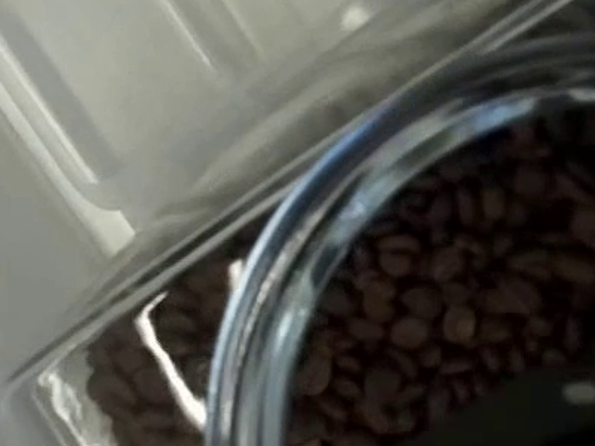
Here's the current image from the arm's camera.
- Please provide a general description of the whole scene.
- The photo is a blurry close view of a clear container holding many dark brown beans that resemble coffee beans. A shiny, transparent curved rim crosses the view, with beans visible on both sides of it. A pale grey surface with raised ridges or panels occupies the upper left.
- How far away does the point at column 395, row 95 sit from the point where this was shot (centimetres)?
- Maybe 16.0 cm.
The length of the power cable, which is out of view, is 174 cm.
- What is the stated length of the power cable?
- 174 cm
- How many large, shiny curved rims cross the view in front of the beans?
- There is one large, shiny curved rim.
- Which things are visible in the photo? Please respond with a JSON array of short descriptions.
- ["dark brown beans", "clear container", "shiny curved rim", "pale grey ridged surface"]
